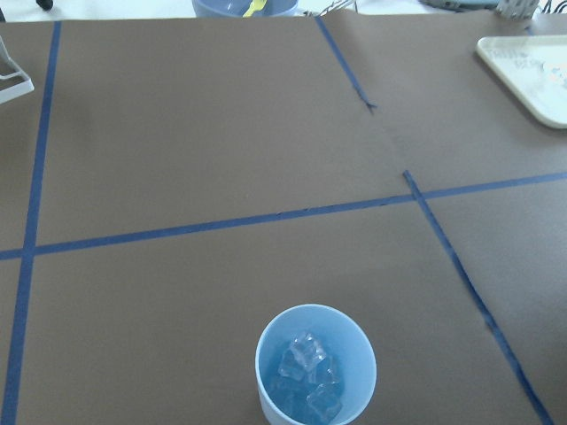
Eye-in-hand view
- Is the ice near column 306, row 347's width bigger than 50 millimeters?
- no
- Estimate how far from the lens the ice near column 306, row 347 is. A rough figure will do.
- 299 millimeters
